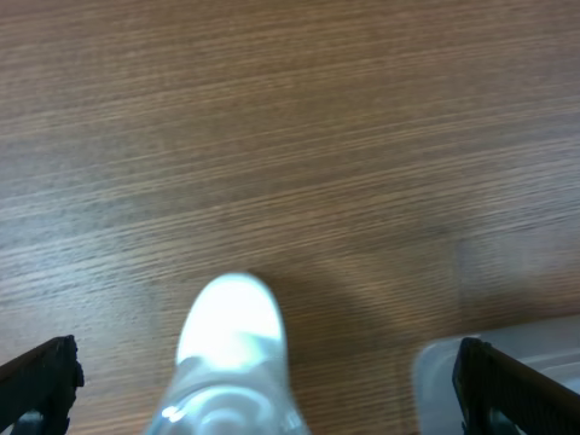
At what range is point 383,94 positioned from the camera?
0.765 feet

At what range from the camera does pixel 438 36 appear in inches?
9.52

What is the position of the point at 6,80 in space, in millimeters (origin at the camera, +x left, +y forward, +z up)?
(162, 213, 78)

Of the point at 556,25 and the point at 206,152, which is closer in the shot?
the point at 206,152

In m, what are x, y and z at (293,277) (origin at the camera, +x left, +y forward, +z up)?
(-0.001, 0.214, -0.032)

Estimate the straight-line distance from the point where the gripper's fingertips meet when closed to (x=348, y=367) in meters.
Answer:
0.129

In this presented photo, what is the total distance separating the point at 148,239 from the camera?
209 millimetres

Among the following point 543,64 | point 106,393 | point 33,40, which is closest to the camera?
point 106,393

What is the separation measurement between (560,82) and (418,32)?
3.60 inches

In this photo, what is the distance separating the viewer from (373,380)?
210 millimetres

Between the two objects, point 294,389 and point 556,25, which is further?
point 556,25

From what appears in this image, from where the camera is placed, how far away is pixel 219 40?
22.9 cm

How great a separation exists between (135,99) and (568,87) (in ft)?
0.848

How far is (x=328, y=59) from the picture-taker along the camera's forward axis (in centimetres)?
23.3

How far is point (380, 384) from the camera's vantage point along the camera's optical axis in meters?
0.210

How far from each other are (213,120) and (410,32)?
13.1 cm

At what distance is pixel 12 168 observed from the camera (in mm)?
207

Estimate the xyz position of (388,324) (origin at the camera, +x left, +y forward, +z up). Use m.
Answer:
(-0.053, 0.215, -0.058)

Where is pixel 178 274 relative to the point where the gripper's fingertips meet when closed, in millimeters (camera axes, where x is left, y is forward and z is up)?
(54, 113, 3)

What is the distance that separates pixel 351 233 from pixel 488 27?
156 millimetres

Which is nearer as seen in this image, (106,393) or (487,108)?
(106,393)

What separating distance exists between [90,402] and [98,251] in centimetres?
7.7

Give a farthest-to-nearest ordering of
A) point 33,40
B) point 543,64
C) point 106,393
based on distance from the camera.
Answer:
point 543,64, point 33,40, point 106,393

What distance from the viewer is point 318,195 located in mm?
221

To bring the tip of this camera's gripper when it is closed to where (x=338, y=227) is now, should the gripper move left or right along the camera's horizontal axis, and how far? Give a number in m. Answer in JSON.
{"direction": "right", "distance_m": 0.033}

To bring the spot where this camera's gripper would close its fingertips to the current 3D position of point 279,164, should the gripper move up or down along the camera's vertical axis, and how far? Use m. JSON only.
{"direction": "up", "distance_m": 0.063}
